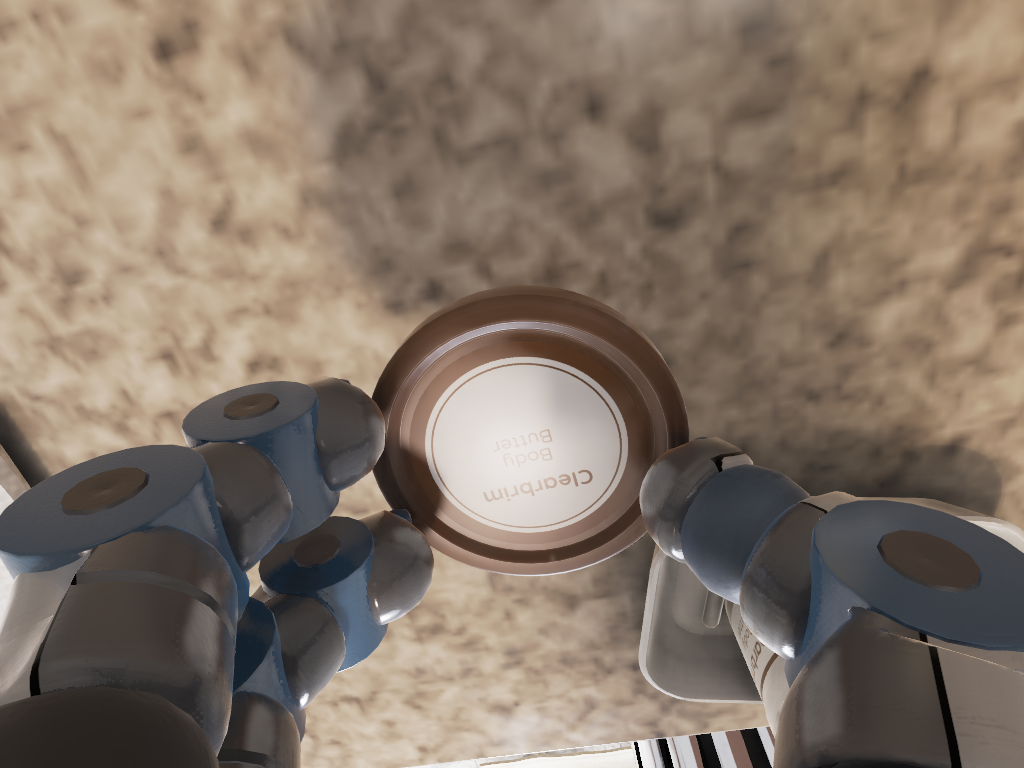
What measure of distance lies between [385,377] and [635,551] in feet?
0.450

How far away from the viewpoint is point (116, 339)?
6.91 inches

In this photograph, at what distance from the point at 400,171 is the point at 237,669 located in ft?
0.411

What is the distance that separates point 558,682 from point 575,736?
38 millimetres

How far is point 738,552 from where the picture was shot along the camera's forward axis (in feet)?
0.280

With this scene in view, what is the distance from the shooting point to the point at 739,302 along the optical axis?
164 millimetres

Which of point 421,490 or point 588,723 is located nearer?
point 421,490

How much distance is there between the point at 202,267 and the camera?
16.5cm

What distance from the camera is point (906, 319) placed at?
0.542ft

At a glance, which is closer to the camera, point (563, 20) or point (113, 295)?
point (563, 20)

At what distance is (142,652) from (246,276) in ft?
0.452

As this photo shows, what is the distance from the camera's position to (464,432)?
0.116 meters

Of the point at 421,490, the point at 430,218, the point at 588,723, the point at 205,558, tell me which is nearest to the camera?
the point at 205,558

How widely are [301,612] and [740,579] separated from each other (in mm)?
73

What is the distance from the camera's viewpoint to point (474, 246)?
16.0cm

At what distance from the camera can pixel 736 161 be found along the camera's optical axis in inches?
5.83

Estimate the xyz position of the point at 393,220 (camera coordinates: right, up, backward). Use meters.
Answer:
(-0.035, 0.048, -0.157)

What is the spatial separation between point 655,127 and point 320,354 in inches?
4.77

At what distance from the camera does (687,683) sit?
20.7 centimetres

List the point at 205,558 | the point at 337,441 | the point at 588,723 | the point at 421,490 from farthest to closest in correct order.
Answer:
the point at 588,723, the point at 421,490, the point at 337,441, the point at 205,558

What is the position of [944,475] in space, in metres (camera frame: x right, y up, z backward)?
(0.151, -0.032, -0.188)

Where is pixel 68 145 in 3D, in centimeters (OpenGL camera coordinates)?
(-12.4, 6.7, -15.1)

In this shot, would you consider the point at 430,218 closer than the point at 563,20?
No
